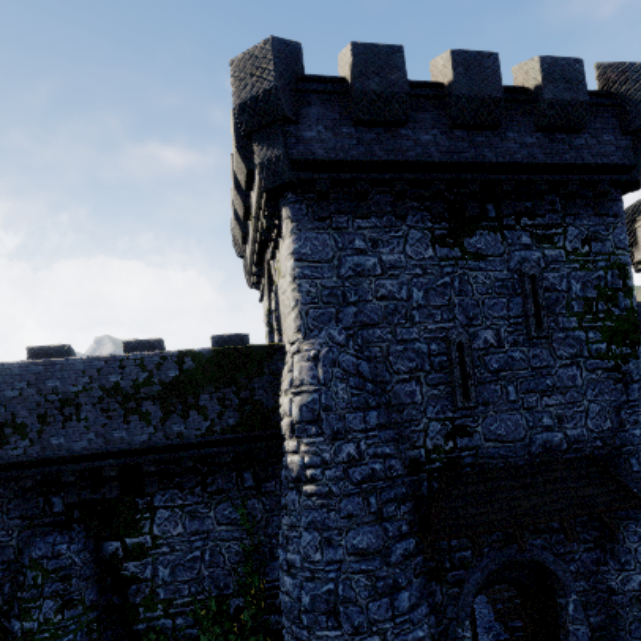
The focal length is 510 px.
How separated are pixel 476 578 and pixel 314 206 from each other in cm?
1009

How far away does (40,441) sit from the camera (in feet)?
43.4

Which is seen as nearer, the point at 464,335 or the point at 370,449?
the point at 370,449

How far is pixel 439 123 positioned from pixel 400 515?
32.2ft

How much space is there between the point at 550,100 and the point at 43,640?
60.2 ft

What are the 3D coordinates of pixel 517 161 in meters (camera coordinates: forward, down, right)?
(13.49, -4.10, 5.19)

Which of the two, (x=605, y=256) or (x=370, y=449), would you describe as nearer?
(x=370, y=449)

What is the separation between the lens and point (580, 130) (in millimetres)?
13881

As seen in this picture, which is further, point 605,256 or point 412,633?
point 605,256

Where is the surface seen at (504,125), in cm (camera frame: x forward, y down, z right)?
(1368, -507, 489)

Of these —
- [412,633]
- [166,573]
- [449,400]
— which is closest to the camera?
[412,633]

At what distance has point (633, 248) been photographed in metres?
26.1

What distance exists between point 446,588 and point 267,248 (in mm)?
11650

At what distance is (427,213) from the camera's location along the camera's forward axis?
43.9 ft

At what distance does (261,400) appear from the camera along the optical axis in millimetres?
14359

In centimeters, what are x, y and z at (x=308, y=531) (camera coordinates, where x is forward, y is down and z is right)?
(1099, 478, -25)

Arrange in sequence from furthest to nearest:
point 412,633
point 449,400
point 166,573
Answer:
point 166,573, point 449,400, point 412,633

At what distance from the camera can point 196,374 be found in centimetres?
1420

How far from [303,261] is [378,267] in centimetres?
188

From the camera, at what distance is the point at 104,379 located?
1378 cm

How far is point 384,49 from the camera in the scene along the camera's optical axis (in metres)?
12.8

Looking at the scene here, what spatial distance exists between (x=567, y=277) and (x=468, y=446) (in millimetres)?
5529

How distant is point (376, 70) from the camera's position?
12694mm
